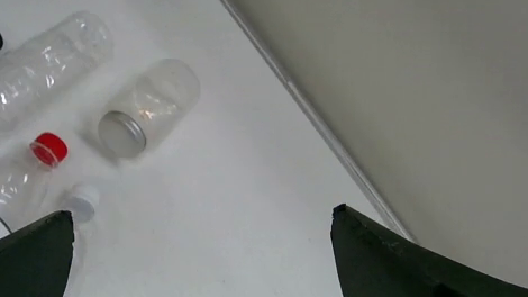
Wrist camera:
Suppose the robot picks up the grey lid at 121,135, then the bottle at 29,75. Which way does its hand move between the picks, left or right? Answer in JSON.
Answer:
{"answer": "left"}
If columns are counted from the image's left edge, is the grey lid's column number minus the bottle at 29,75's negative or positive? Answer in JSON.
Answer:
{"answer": "positive"}
